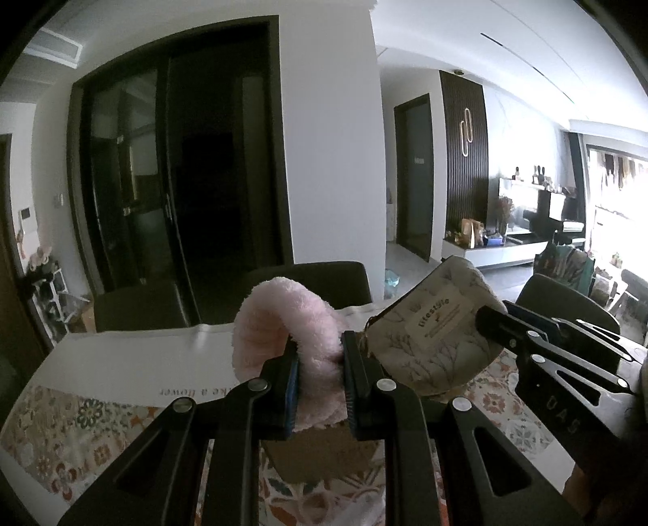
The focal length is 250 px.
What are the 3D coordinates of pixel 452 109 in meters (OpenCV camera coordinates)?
(1.395, -1.773, 1.937)

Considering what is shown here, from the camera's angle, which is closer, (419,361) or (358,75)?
(419,361)

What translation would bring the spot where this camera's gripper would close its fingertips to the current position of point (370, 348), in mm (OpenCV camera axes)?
(37, 19, 47)

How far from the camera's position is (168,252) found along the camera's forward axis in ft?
4.695

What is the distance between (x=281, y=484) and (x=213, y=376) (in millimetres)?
282

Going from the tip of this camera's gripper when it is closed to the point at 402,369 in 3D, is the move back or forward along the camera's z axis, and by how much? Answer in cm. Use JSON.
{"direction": "forward", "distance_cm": 2.0}

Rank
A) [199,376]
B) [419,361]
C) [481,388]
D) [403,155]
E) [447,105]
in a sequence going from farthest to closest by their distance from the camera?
[403,155], [447,105], [199,376], [481,388], [419,361]

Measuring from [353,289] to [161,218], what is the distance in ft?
4.419

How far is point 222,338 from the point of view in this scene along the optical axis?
23.12 inches

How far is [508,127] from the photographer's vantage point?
6.762 feet

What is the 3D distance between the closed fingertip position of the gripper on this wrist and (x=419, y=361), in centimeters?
7.0

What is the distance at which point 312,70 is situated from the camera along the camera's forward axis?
1066 millimetres

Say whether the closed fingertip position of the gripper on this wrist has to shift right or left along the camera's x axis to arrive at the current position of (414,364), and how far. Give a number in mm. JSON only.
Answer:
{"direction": "right", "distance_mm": 61}

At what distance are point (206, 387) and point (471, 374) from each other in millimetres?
478

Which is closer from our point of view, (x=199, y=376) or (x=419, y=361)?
(x=419, y=361)

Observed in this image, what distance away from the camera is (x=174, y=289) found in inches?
25.93

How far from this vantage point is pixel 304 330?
4.08 inches

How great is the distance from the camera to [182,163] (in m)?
1.253

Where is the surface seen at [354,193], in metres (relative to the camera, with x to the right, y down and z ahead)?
(0.196, -0.488, 1.412)

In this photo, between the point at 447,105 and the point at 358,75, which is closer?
the point at 358,75

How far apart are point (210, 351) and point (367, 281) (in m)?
0.474

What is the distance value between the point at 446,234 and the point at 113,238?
3.106 metres

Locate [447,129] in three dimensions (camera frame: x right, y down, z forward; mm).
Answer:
(1318, -1533, 2035)

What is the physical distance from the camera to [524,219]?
2606 millimetres

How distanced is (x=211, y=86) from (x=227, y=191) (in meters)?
0.722

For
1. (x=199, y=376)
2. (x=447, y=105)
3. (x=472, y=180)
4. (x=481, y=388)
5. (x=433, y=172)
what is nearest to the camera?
(x=481, y=388)

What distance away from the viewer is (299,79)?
42.52 inches
